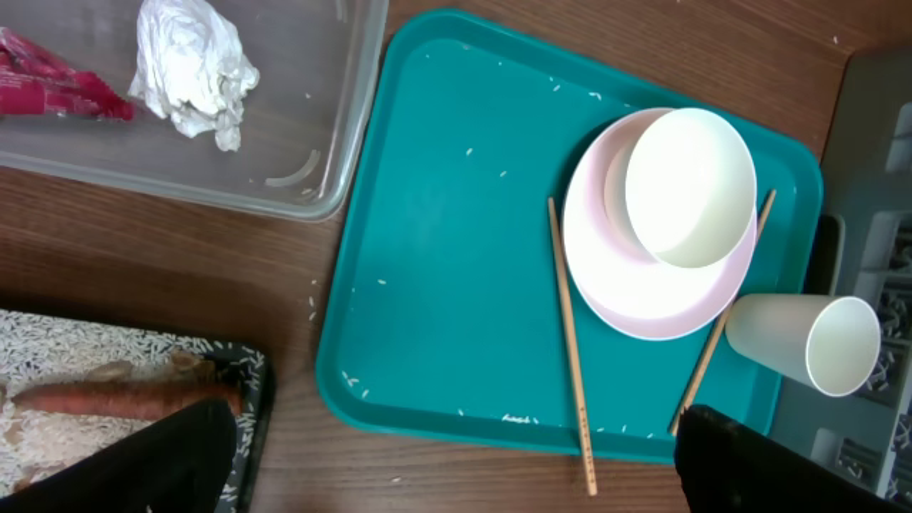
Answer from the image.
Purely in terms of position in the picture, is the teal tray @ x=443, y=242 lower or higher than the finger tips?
Higher.

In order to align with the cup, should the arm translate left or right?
Right.

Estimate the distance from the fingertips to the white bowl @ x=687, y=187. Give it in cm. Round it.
36 cm.

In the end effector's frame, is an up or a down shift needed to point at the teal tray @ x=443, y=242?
Down.

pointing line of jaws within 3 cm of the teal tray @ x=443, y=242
Nope.

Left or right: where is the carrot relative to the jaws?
Left.

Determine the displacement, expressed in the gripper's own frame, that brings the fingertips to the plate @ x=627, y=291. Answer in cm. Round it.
14 cm right, 12 cm down and 26 cm forward.

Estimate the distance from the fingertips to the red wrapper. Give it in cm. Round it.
29 cm.

